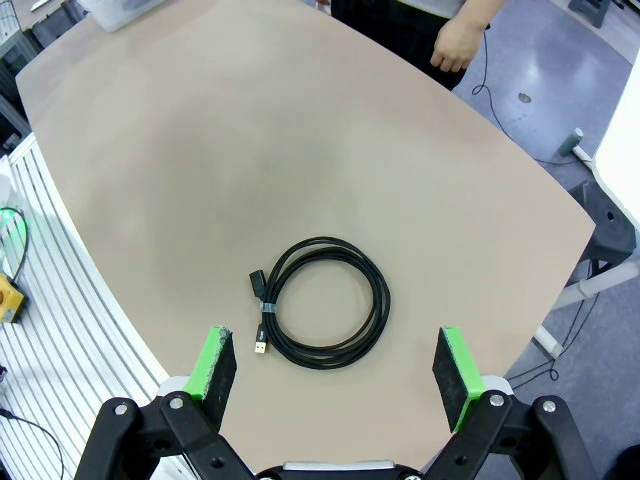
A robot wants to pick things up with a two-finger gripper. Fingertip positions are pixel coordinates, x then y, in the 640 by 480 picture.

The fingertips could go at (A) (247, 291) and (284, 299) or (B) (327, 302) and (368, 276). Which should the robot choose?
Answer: A

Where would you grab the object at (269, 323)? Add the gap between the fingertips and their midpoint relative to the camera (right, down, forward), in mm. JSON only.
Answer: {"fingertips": [[254, 309], [286, 306]], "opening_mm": 40, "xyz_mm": [-61, 70, 430]}

